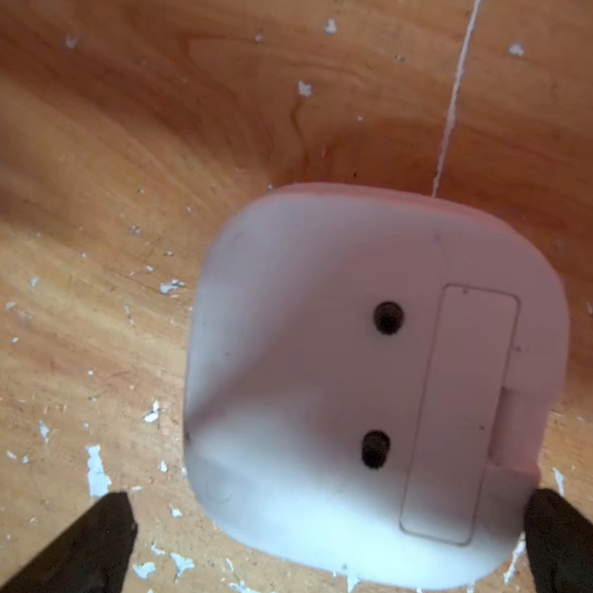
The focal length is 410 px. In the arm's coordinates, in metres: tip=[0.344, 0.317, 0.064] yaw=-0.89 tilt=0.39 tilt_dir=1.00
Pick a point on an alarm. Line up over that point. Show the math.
Alarm: at (360, 384)
Where the gripper would land: (336, 505)
Gap right in the picture ≈ 0.005 m
Gap up in the picture ≈ 0.028 m
Picture right, in the arm's axes = (cos(yaw), sin(yaw)) = (cos(-0.89), sin(-0.89)) = (0.629, -0.777)
Picture up, in the arm's axes = (-sin(yaw), cos(yaw)) = (0.777, 0.629)
Move = gap right × picture right + gap up × picture up = 0.005 × (0.629, -0.777) + 0.028 × (0.777, 0.629) = (0.025, 0.014) m
New position = tip + move = (0.344, 0.317) + (0.025, 0.014) = (0.369, 0.331) m
Distance to move = √(0.025² + 0.014²) = 0.029 m
Lined up to begin with (within 0.02 m)? 0.029 ≥ 0.02, so no
